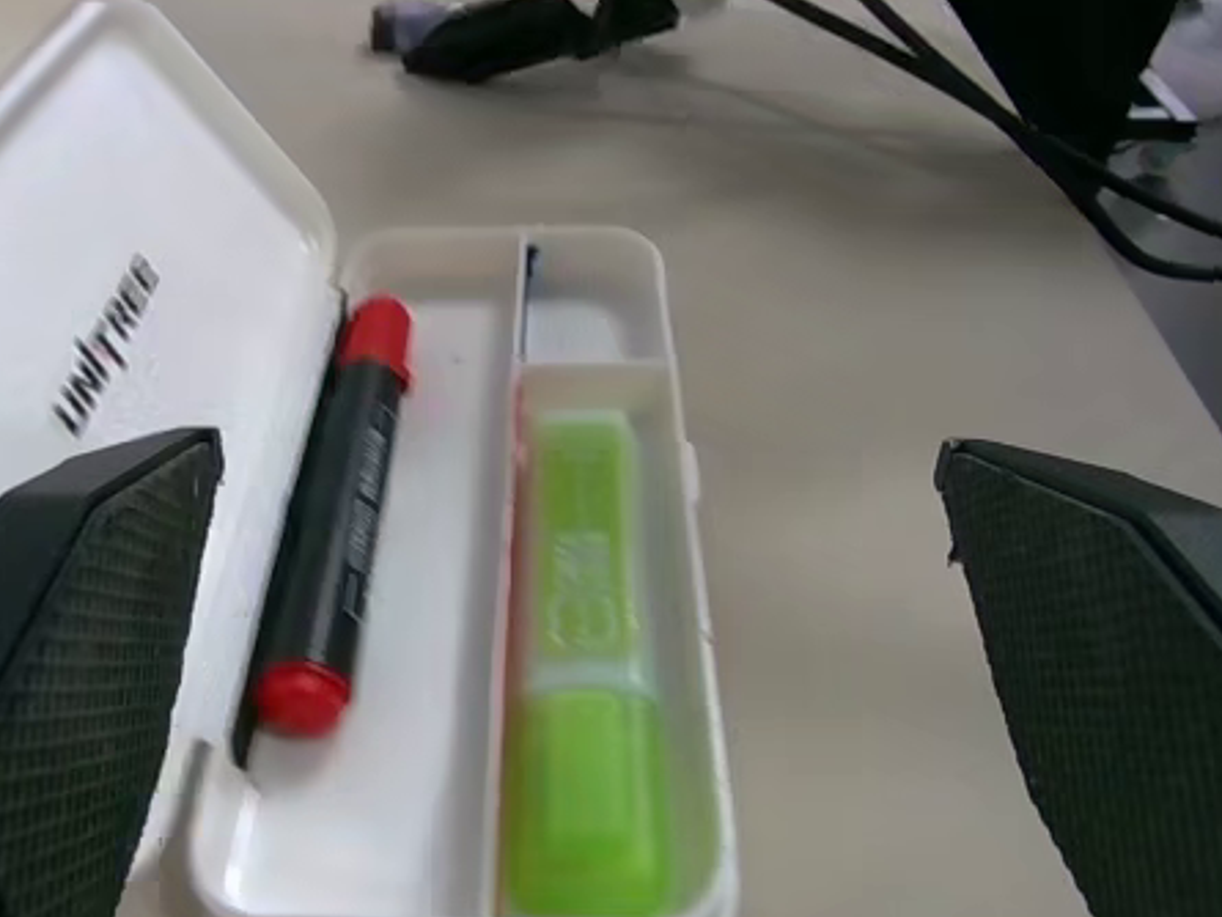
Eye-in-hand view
- Starting from the centre of the picture, which direction leads toward the red cap near x=300, y=698, right or left?
- Left.
- Which side of the lid, left or right in the camera view, faces away from the red cap near x=300, y=698?
- Left.
- Would a gripper nudging the lid straight to the image's closest side edge push it left or right?
- Left.
